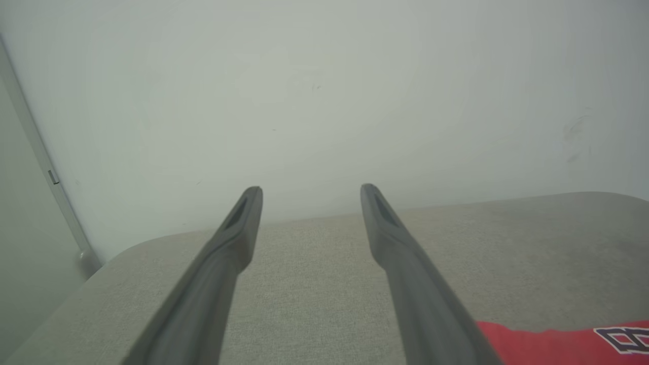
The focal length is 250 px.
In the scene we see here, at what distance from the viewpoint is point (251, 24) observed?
1.729 ft

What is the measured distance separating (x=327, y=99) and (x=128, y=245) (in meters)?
0.69

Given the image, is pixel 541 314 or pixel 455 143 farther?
pixel 455 143

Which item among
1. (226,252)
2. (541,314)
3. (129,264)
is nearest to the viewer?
(226,252)

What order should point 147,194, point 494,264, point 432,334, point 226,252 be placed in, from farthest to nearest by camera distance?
1. point 147,194
2. point 494,264
3. point 226,252
4. point 432,334

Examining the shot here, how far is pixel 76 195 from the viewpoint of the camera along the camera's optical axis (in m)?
0.62

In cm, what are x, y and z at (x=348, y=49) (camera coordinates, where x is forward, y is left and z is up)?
(56.0, -5.4, 28.1)

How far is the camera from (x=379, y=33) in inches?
21.81

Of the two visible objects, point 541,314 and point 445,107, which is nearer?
point 541,314

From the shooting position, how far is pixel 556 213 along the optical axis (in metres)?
0.45

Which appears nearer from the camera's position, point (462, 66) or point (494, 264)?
point (494, 264)

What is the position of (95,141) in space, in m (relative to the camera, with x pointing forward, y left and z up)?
(0.581, 0.552, 0.079)

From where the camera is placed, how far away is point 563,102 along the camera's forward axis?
648 millimetres

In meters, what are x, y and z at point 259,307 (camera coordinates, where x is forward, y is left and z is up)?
(0.293, 0.076, -0.159)

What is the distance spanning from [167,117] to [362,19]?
49.8 centimetres

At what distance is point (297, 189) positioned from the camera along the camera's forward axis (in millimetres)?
666

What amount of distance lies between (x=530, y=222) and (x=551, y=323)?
0.23m

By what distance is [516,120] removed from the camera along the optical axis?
0.65m

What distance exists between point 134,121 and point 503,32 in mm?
898

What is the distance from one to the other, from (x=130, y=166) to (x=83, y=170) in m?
0.12

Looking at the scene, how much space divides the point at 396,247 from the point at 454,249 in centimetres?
35.7

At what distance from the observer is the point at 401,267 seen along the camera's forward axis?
0.220 feet

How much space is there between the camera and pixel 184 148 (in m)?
0.60
